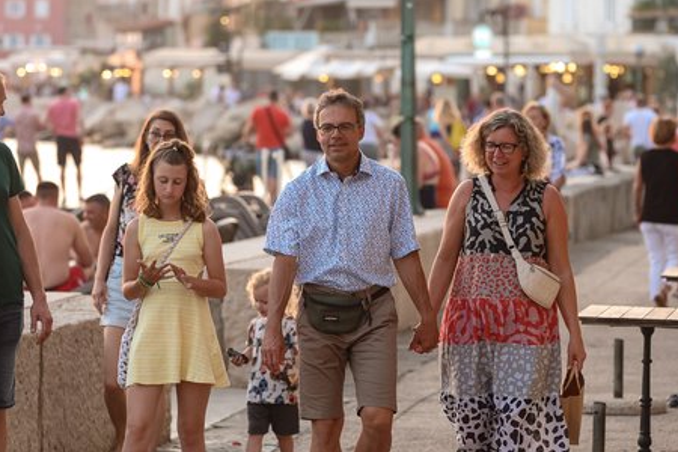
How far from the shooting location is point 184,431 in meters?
7.75

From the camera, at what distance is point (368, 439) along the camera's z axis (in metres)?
7.47

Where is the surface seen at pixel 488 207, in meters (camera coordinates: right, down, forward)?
(0.50, -0.06, 7.44)

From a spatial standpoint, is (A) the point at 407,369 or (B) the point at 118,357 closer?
(B) the point at 118,357

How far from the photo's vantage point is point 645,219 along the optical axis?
16013 mm

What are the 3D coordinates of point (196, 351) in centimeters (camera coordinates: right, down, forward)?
(-50, 44, 774)

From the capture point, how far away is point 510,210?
7.42 metres

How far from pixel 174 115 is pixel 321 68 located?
64.9 metres

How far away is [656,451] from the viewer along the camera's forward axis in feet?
33.1

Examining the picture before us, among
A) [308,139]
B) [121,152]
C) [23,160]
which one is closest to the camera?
[308,139]

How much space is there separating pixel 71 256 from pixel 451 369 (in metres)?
7.47

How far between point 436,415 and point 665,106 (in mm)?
47092

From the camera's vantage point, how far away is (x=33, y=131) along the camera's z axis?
112ft

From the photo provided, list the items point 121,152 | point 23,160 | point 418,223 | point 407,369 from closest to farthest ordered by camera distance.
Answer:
point 407,369 < point 418,223 < point 23,160 < point 121,152

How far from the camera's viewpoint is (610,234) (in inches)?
1065

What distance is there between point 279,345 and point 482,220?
0.80 metres

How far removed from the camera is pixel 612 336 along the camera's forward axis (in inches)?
609

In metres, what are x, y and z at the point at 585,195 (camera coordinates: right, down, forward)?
(2.84, -0.36, 25.47)

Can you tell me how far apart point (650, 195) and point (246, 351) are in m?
7.03

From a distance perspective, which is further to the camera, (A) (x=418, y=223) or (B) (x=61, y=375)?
(A) (x=418, y=223)

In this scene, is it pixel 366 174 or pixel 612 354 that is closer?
pixel 366 174

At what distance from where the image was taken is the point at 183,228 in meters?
7.88

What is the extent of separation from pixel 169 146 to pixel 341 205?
0.81 m
